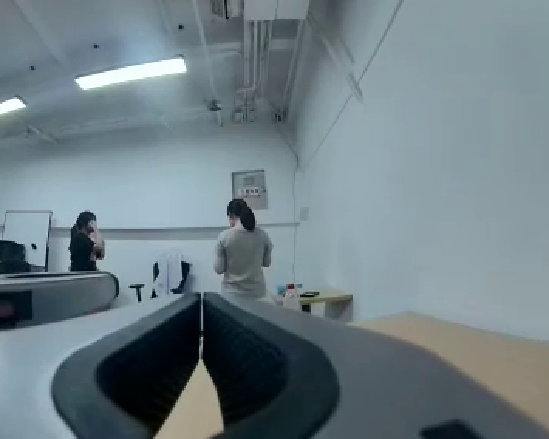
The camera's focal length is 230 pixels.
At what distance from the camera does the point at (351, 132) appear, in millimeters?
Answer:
Maybe 1723 mm.
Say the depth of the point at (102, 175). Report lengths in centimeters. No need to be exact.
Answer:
It's about 283 cm away.
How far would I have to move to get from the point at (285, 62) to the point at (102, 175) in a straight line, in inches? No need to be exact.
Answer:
roughly 121 in
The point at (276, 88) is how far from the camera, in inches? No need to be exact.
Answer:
Roughly 113 in.
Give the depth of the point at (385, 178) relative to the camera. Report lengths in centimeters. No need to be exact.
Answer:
Somewhere near 142 cm.
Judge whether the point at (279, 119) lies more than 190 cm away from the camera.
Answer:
Yes
